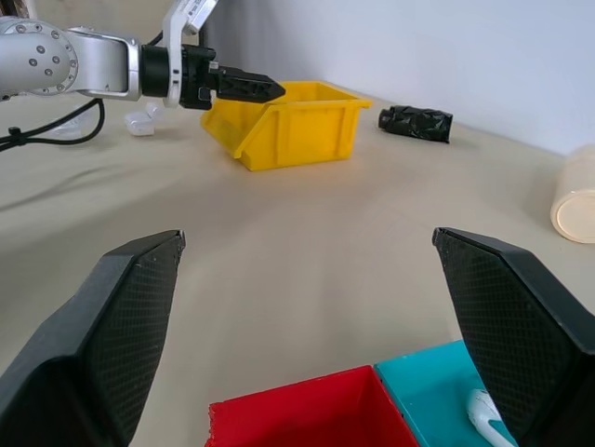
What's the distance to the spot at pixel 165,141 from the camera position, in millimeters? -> 492mm.
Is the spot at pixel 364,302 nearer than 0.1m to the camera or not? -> No.
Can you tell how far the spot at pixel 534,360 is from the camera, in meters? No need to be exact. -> 0.06m.
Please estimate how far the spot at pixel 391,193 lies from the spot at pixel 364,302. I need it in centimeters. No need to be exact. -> 20cm.
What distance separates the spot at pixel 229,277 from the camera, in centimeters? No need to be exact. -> 26cm.
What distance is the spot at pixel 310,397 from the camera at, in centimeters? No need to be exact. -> 17cm.
